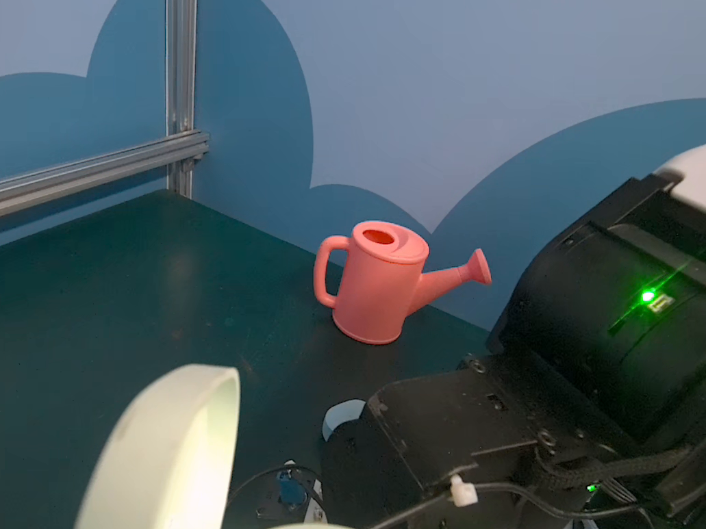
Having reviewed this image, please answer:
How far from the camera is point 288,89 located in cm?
69.3

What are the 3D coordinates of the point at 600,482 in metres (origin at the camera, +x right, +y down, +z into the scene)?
(0.085, 0.071, 0.161)

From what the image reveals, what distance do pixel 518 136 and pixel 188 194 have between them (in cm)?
53.1

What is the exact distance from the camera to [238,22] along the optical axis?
2.252ft

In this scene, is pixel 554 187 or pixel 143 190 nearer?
pixel 554 187

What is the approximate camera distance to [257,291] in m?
0.60

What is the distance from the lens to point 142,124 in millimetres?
712

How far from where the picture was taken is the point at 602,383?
16.9 cm

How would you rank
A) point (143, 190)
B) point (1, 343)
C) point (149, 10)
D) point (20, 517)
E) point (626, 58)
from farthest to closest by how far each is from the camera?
point (143, 190)
point (149, 10)
point (626, 58)
point (1, 343)
point (20, 517)

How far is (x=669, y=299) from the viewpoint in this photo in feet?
0.53

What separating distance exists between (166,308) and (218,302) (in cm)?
6.5

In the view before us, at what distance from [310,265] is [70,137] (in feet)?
1.21

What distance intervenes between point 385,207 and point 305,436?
1.198ft

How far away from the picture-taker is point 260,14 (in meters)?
0.67

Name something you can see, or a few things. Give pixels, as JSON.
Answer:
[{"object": "pale rounded case", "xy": [341, 418]}]

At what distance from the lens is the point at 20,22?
520 millimetres

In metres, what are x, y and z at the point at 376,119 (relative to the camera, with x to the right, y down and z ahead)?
(0.028, -0.179, 0.662)

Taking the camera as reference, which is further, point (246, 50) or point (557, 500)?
point (246, 50)
